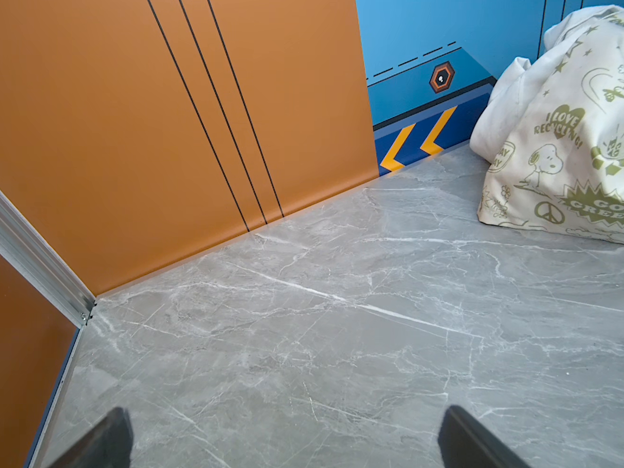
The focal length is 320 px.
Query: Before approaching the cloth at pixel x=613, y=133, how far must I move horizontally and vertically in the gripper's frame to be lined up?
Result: right by 30.3cm and up by 4.1cm
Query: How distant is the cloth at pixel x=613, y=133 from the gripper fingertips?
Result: 38.9cm
